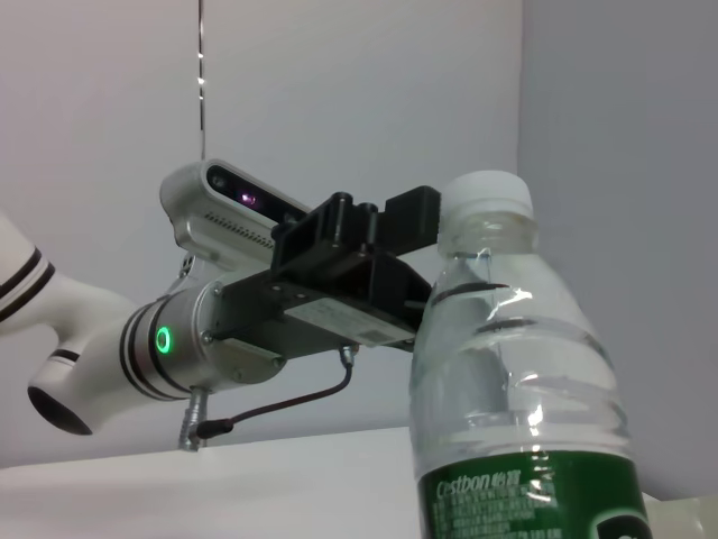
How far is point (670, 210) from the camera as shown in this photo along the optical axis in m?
0.64

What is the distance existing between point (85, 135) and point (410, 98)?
362mm

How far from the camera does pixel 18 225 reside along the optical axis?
68.3 cm

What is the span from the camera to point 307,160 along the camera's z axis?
2.549ft

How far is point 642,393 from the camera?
0.68 meters

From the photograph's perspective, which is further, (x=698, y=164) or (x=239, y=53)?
(x=239, y=53)

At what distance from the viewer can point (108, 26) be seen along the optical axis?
0.69 meters

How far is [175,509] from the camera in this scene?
0.59m

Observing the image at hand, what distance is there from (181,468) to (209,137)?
347 millimetres

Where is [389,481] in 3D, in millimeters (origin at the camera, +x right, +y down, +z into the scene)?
(23, 206, 670)

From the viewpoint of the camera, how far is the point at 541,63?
821mm

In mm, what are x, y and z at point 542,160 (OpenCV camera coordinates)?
(212, -134, 823)

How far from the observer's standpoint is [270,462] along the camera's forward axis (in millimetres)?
715

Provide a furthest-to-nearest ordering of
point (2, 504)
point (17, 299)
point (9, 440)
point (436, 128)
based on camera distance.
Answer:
point (436, 128) > point (9, 440) > point (2, 504) > point (17, 299)

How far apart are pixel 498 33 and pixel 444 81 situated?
0.09 m

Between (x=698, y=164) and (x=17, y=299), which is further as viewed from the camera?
(x=698, y=164)

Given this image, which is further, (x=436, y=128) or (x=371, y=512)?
(x=436, y=128)

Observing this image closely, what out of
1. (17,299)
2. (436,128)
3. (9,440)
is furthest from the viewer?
(436,128)

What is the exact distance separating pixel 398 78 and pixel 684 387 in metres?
0.45

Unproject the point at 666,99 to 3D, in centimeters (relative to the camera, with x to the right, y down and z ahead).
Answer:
(28.0, -16.0, 64.0)

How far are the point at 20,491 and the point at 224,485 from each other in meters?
0.18

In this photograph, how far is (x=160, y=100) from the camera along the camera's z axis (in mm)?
717

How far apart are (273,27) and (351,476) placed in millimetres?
483
